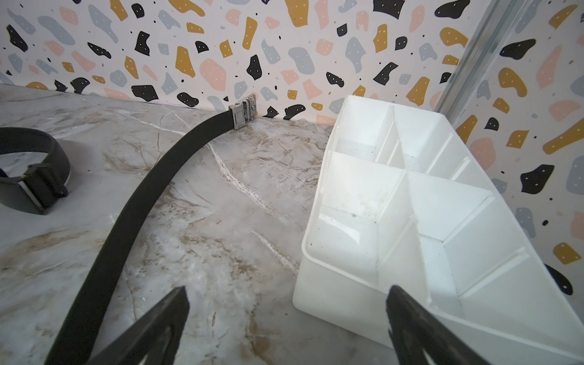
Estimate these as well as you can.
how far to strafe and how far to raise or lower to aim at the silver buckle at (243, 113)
Depth aside, aligning with the silver buckle at (243, 113) needs a move of 8.8 cm left and 2.2 cm up.
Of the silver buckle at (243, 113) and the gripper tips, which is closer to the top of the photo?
The silver buckle at (243, 113) is nearer the top of the photo than the gripper tips.
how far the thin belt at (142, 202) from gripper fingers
From the end effector fingertips to the thin belt at (142, 202) it is 20.4 cm.
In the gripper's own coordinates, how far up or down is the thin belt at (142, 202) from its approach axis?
The up/down offset of the thin belt at (142, 202) from the tool axis, in the gripper's frame, is 3.0 cm down.
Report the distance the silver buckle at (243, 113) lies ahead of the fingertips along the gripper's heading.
Ignoring sideways offset, the silver buckle at (243, 113) is ahead of the fingertips along the gripper's axis by 33.9 cm.
